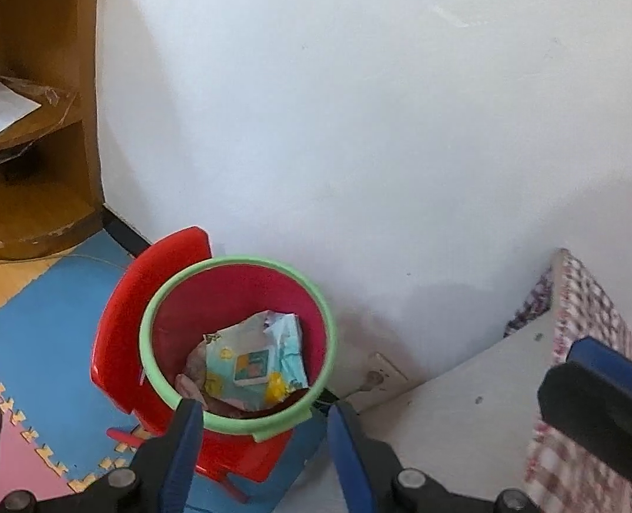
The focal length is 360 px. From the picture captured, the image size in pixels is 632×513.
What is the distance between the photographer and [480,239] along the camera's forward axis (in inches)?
16.76

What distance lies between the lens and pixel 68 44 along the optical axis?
508mm

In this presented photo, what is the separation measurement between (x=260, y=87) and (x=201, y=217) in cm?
32.8

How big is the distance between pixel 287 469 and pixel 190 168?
73.0cm

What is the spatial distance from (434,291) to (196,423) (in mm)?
463

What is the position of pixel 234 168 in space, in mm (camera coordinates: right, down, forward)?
(-131, -149, 579)

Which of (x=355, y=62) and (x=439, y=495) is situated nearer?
(x=439, y=495)

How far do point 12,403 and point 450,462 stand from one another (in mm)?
946

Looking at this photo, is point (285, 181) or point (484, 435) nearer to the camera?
point (484, 435)

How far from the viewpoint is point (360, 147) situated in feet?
1.46

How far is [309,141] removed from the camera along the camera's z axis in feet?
1.57

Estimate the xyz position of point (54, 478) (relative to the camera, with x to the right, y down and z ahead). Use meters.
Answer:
(-0.592, 0.494, 0.545)

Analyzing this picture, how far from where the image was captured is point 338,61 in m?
0.39

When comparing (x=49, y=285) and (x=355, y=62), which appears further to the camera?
(x=49, y=285)

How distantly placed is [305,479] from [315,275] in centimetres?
48.9

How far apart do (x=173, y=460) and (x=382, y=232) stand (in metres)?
0.46

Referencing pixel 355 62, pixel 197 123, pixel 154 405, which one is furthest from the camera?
pixel 197 123

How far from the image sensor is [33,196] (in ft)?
2.71

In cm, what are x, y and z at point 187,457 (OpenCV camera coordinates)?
(-3.5, 5.6, 8.5)

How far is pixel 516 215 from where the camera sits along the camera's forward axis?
381 millimetres

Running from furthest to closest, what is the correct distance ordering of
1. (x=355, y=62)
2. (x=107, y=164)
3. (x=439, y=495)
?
(x=107, y=164)
(x=355, y=62)
(x=439, y=495)

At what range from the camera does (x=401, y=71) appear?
35.9 centimetres

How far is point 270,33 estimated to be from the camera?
400 mm
